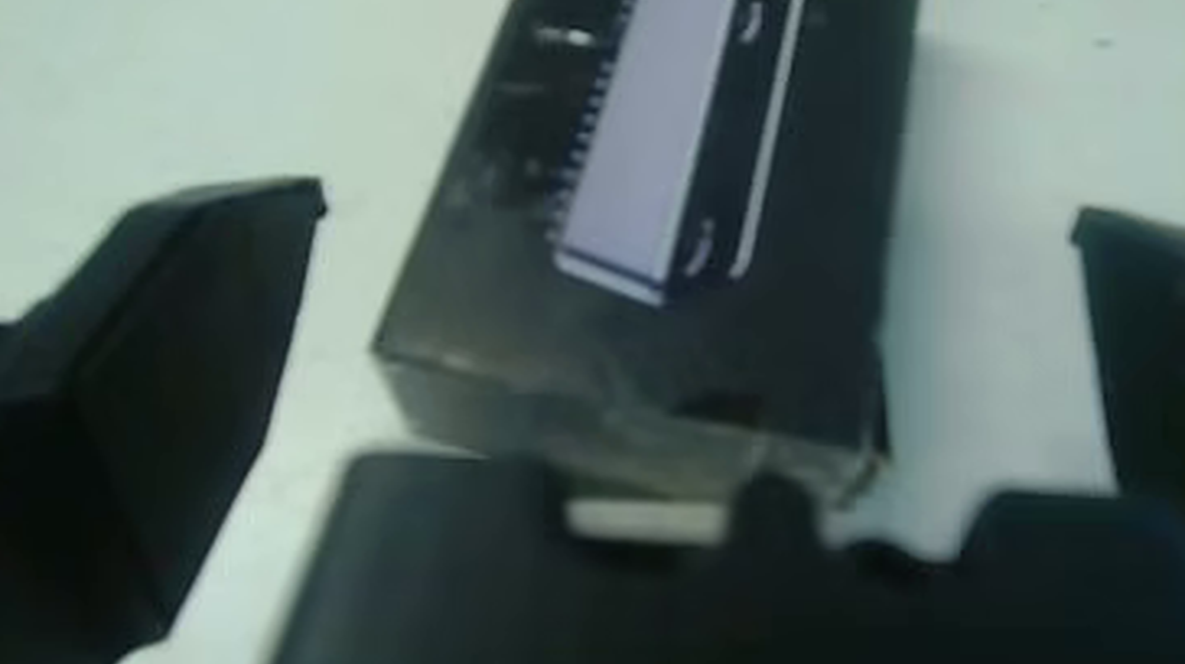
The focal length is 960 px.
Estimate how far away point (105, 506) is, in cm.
7.5
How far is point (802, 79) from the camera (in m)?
0.13
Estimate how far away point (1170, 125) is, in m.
0.19
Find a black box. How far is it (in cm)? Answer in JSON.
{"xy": [639, 291], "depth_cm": 11.5}
